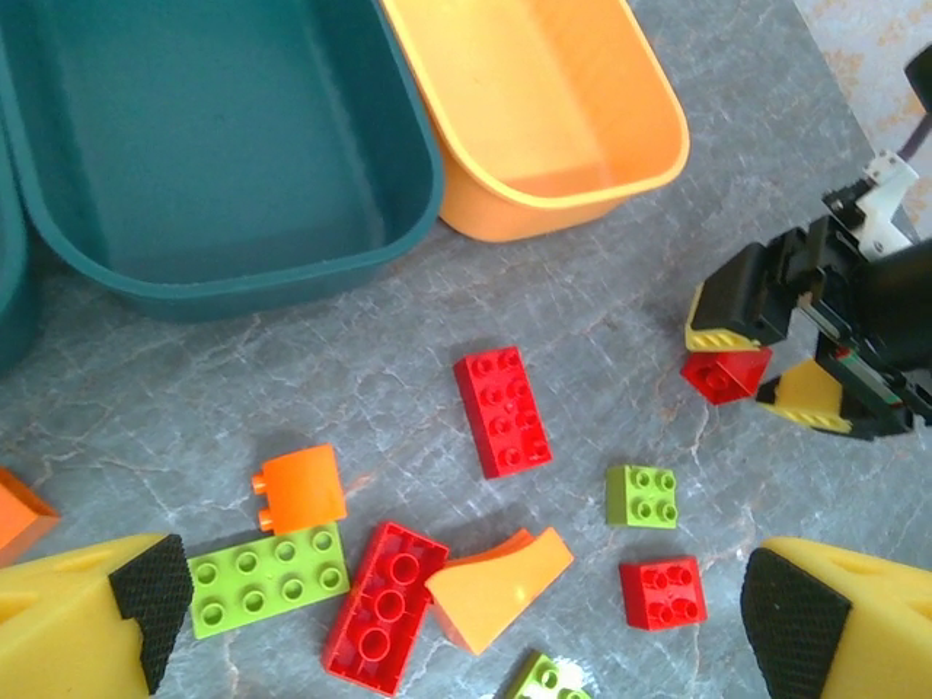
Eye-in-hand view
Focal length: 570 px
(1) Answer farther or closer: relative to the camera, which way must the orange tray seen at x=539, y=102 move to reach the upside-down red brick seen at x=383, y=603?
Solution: closer
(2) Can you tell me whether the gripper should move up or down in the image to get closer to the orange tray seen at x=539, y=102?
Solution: up
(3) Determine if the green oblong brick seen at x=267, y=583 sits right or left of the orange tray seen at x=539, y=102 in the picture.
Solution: left
